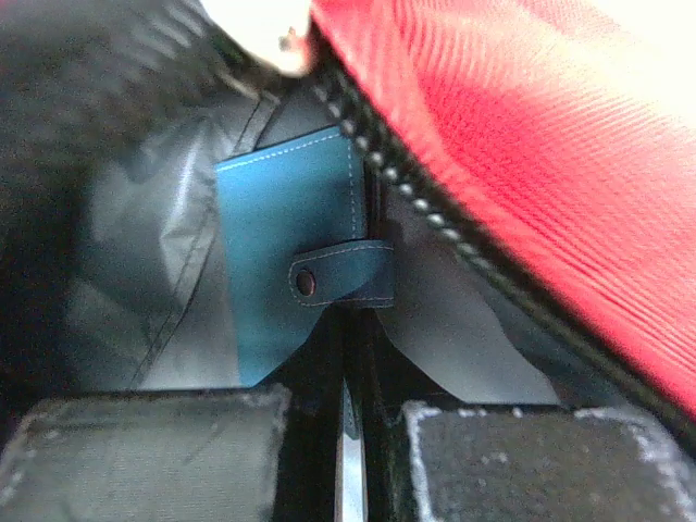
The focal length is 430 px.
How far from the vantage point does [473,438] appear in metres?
0.03

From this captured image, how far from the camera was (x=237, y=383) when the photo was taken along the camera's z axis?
0.574ft

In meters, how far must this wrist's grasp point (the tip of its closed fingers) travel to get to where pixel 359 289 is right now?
0.02

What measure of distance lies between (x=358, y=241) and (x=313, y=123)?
0.150 feet

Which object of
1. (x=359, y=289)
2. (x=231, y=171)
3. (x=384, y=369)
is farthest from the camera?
(x=231, y=171)

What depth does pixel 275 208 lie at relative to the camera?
0.15 metres

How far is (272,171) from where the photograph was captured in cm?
15.3

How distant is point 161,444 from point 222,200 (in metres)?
0.14

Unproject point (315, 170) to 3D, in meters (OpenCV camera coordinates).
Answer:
(-0.014, -0.033, 0.146)

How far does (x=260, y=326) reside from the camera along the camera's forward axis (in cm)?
16.5

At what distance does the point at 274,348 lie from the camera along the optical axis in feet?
0.54

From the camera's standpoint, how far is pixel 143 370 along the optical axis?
0.626 feet

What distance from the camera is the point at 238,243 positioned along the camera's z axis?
16.5cm

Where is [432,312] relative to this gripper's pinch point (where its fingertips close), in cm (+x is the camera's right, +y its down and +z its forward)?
(2.9, -0.2, 0.5)

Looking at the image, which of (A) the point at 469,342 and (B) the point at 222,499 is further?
(A) the point at 469,342

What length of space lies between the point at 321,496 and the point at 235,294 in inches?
4.44

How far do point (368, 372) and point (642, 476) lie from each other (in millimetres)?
63

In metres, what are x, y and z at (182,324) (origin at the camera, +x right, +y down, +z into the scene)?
(-0.075, 0.024, 0.182)

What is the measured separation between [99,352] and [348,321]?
5.18 inches

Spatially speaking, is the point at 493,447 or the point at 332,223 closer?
the point at 493,447

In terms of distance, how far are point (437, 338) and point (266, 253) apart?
0.07 metres

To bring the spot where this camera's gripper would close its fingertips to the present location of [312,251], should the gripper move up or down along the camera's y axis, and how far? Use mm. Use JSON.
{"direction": "up", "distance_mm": 23}

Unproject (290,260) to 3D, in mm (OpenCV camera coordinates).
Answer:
(-24, -3, 154)

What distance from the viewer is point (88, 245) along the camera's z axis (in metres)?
0.19

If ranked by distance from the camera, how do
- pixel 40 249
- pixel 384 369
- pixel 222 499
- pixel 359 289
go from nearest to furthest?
pixel 222 499
pixel 384 369
pixel 359 289
pixel 40 249

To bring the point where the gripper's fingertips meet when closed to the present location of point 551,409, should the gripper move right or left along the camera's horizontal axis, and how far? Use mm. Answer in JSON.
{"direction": "right", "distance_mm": 17}
